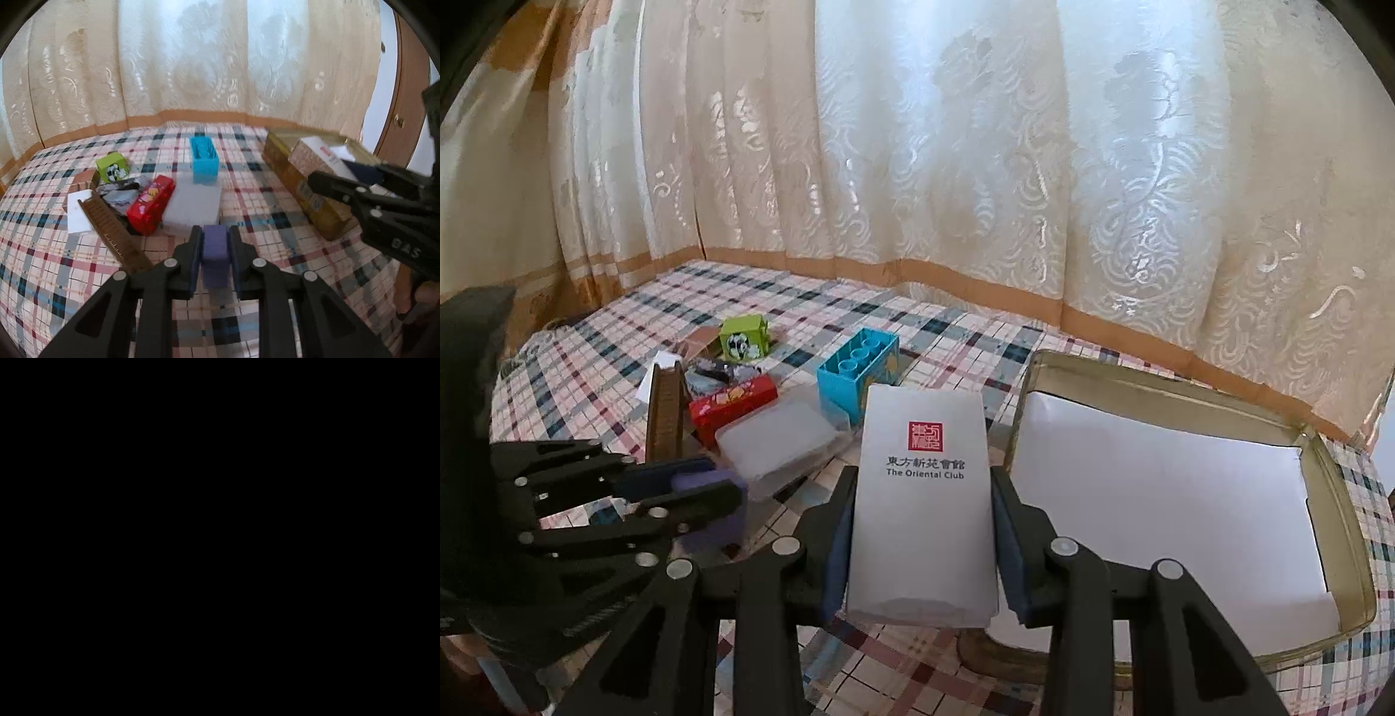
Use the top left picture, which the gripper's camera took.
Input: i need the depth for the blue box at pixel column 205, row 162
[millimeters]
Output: 197 mm
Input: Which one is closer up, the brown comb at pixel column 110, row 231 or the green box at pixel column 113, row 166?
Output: the brown comb
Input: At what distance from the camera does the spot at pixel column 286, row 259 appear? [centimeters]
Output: 14.8 cm
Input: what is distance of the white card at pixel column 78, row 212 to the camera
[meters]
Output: 0.134 m
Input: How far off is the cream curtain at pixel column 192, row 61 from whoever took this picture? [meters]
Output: 0.274 m
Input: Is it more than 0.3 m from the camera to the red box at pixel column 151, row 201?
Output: nope
